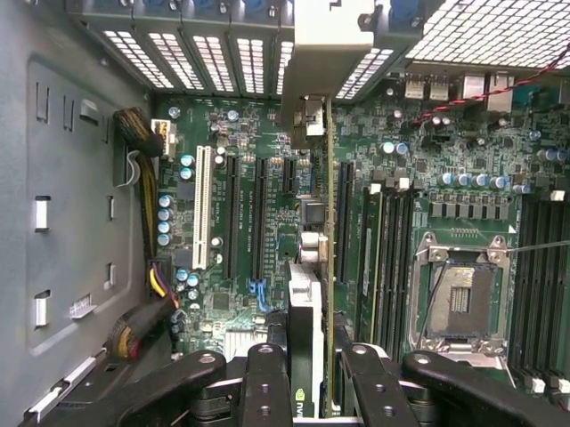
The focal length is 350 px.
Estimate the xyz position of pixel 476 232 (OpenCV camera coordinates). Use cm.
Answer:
(14.8, 1.1, 26.7)

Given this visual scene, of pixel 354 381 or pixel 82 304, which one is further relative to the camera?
pixel 82 304

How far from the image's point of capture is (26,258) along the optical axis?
0.128m

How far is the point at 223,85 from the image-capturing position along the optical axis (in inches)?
9.04

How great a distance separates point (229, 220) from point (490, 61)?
20.1 centimetres

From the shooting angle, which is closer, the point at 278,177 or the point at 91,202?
the point at 91,202

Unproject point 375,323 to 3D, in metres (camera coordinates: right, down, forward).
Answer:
(0.069, 0.080, 0.264)

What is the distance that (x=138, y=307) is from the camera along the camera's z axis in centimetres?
20.1

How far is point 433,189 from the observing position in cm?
26.4

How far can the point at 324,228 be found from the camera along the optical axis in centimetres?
13.3

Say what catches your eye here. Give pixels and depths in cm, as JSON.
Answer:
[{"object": "motherboard", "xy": [268, 178], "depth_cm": 25.7}, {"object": "gpu", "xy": [305, 311], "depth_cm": 12.3}, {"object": "silvery bracket", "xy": [325, 45], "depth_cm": 9.1}, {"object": "empty CPU socket", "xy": [459, 298], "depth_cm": 26.8}]

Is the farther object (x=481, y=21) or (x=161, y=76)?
(x=161, y=76)

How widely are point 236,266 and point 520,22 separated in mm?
219

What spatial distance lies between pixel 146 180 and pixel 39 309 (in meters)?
0.116

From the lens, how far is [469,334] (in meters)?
0.269

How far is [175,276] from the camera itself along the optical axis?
0.837 feet

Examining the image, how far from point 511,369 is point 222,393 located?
27.2 cm

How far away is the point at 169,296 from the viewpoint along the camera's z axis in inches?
8.28
